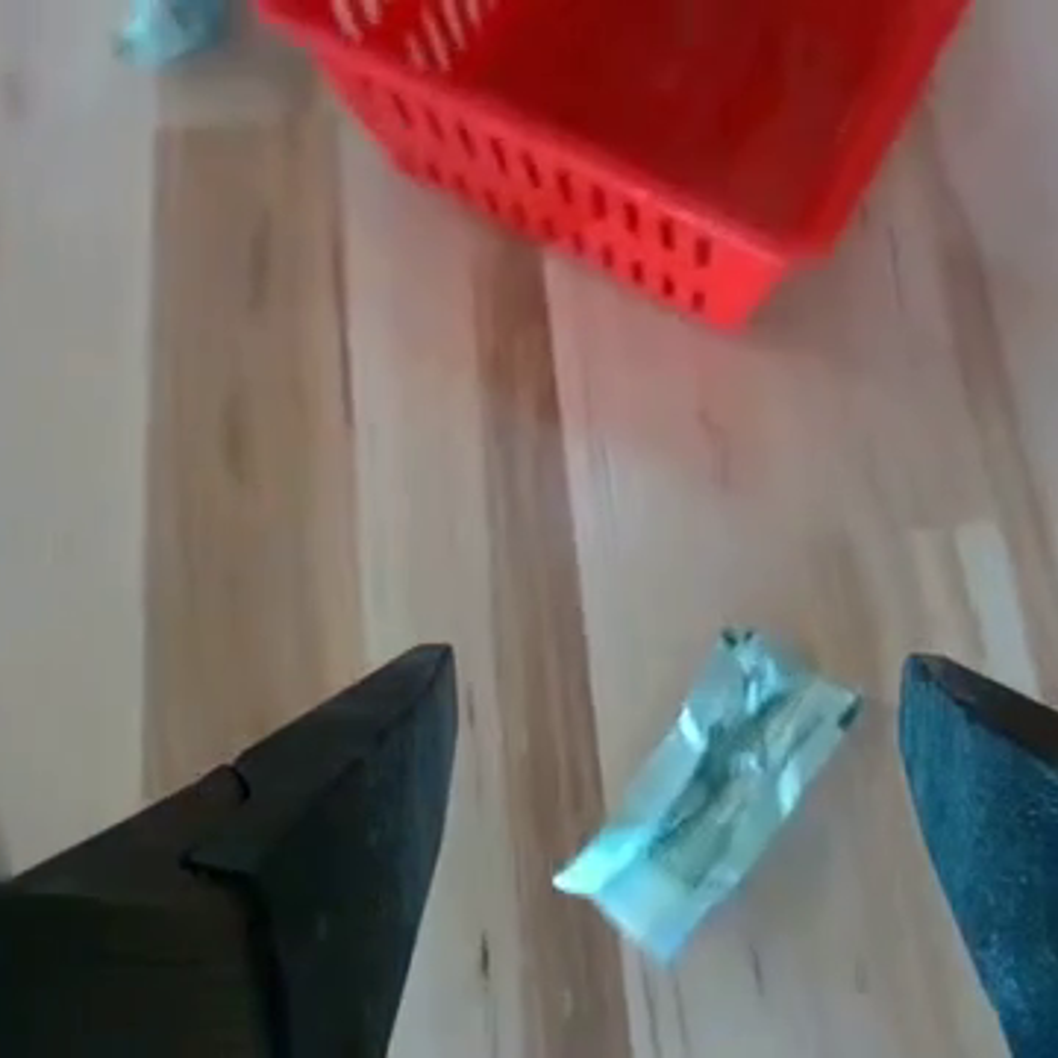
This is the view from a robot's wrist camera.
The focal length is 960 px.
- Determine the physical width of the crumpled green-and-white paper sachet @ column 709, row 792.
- Close to 2.8 cm.
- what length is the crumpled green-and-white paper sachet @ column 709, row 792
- It's 6.2 cm long.
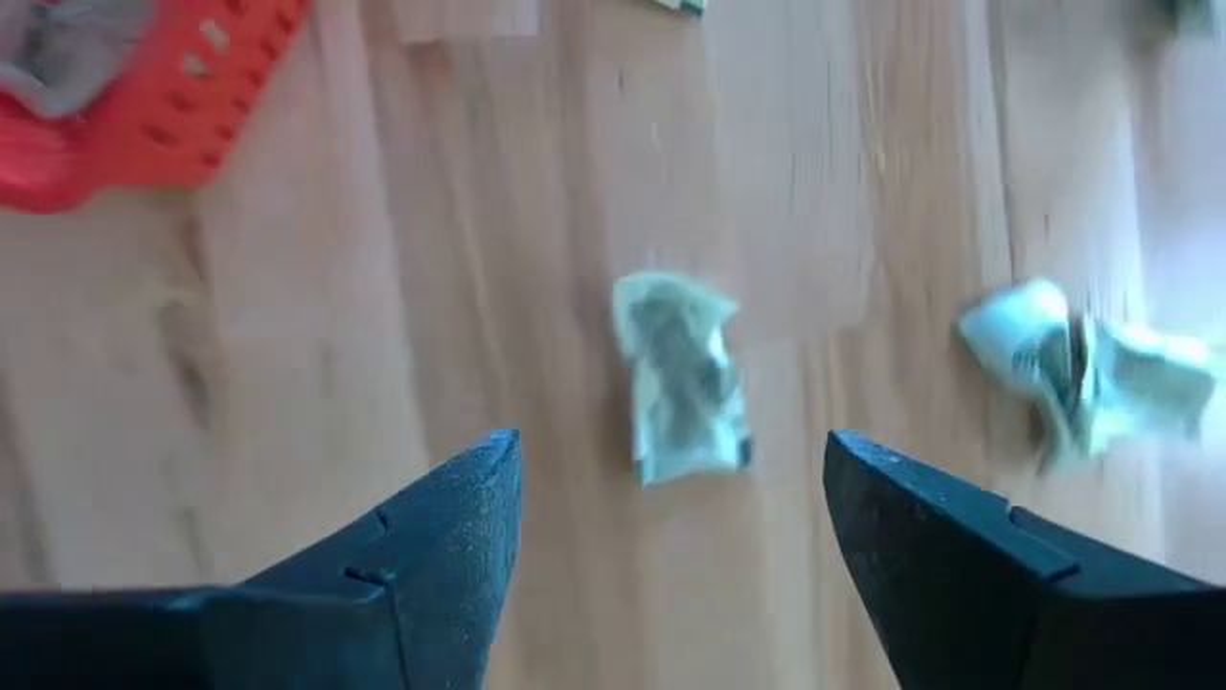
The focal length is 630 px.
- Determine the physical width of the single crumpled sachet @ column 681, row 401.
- Close to 2.9 cm.
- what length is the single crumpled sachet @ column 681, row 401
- It's 5.5 cm long.
